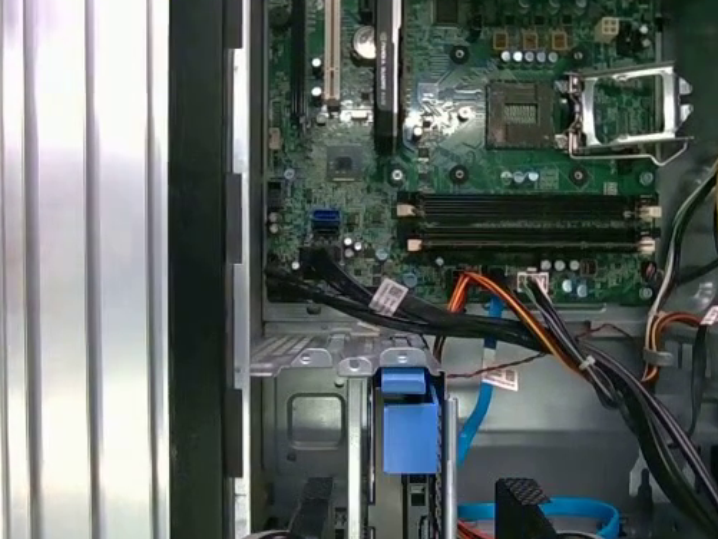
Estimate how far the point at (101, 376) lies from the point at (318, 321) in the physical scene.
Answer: About 14.7 cm
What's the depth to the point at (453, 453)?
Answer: About 22.0 cm
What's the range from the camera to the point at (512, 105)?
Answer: About 35.2 cm
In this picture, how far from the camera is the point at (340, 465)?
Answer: About 36.5 cm
